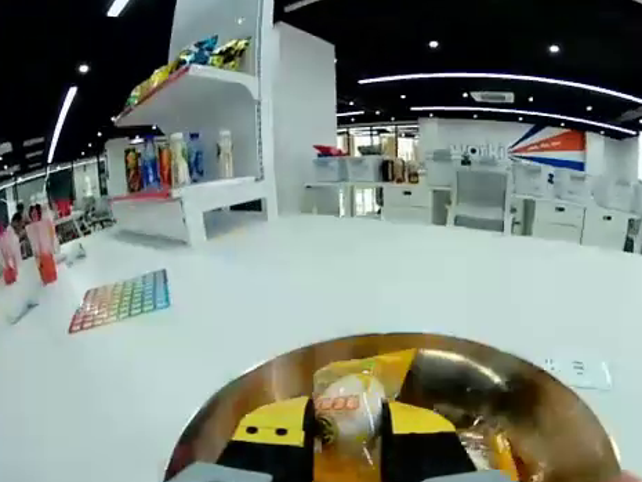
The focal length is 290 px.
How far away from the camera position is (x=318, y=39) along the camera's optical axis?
288.8 centimetres

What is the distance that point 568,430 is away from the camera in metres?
0.078

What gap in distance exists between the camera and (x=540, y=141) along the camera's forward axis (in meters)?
5.132

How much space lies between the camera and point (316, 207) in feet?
9.619

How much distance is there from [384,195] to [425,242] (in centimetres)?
163.5

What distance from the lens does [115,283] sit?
52.5 centimetres

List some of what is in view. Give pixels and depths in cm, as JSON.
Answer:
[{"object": "bowl", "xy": [224, 405], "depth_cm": 13.0}, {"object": "small white card", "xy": [579, 372], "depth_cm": 18.9}, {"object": "multicoloured card", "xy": [120, 299], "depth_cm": 44.9}, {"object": "yellow marshmallow packet", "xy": [351, 405], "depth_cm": 10.1}]

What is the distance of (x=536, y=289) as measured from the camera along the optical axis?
0.379m

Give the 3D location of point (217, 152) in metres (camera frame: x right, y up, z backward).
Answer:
(-0.369, 0.314, -0.954)

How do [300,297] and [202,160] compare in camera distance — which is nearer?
[300,297]

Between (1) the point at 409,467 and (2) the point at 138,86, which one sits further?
(2) the point at 138,86

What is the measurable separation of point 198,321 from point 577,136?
26.047ft

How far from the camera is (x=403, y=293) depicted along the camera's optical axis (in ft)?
1.368

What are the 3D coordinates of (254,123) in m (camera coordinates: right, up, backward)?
(-0.237, 0.412, -0.946)

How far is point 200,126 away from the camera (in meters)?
1.036

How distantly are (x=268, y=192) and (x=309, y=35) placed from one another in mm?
2814

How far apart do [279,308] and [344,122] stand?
609.0cm

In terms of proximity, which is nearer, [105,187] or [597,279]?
[597,279]
